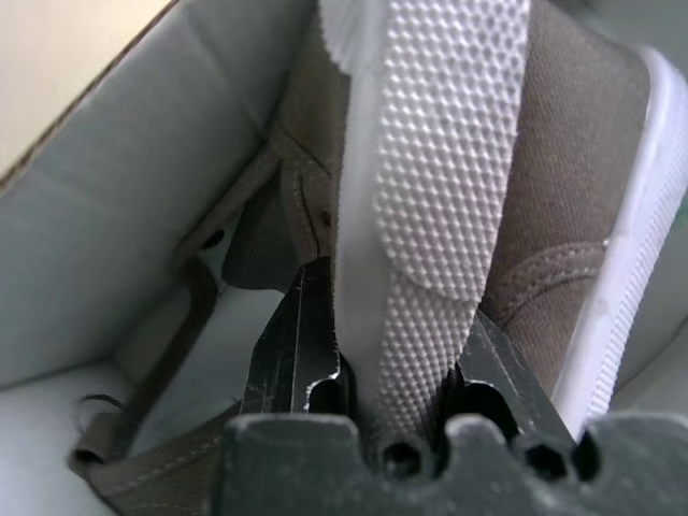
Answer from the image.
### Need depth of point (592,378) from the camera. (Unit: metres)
I'd estimate 0.083 metres.

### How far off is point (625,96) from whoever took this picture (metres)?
I'd say 0.088 metres.

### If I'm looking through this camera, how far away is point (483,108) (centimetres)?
It's about 5.4 centimetres away.

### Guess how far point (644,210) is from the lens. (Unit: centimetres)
The depth is 8.7 centimetres.

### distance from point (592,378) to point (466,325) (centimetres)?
Close to 4.3 centimetres.

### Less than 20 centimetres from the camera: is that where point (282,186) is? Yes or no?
Yes.

